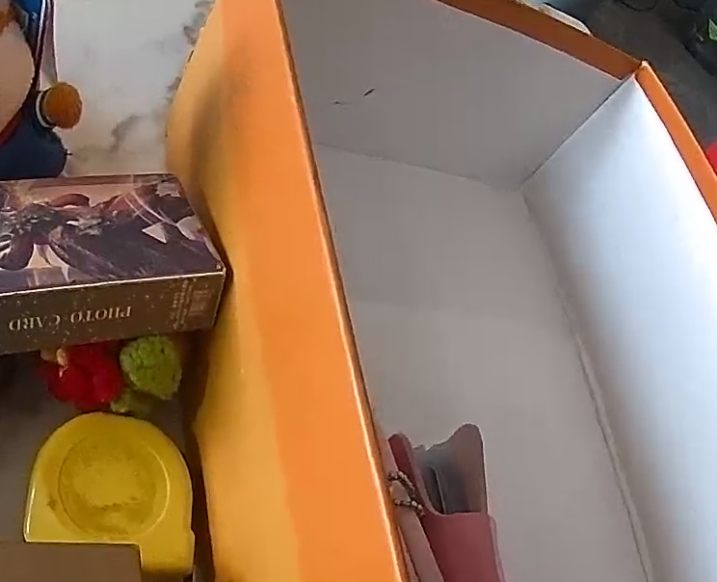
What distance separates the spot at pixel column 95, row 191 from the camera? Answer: 21.4 centimetres
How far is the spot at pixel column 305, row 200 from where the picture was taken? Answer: 16.7 centimetres
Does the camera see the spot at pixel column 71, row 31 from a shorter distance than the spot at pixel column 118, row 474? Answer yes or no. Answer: no
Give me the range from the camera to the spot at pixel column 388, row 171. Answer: 36.8 centimetres
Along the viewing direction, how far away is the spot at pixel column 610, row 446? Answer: 33.4 centimetres
